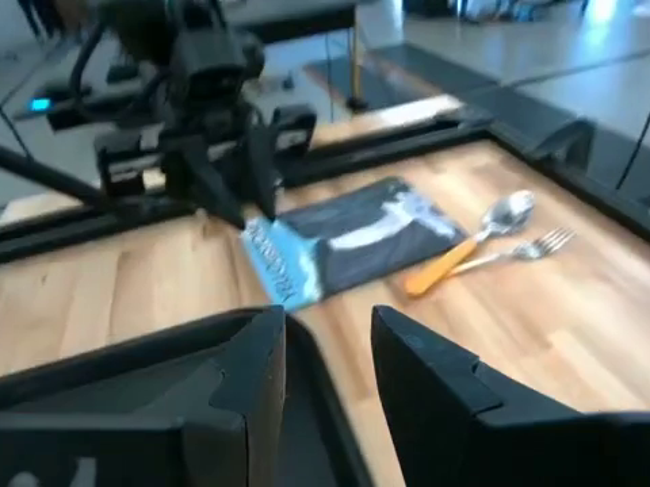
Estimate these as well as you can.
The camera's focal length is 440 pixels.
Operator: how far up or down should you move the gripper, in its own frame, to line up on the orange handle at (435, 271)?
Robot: down 113 millimetres
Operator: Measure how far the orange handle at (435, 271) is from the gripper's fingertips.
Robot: ~332 millimetres
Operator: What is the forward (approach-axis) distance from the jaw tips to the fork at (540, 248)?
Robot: ~303 millimetres
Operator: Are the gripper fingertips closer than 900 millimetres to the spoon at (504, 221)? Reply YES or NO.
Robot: YES
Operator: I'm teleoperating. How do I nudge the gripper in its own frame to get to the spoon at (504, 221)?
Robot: right 209 millimetres; down 79 millimetres; forward 336 millimetres
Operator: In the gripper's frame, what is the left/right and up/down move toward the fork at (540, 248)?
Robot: right 233 millimetres; down 96 millimetres
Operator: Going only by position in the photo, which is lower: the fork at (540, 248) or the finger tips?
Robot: the finger tips
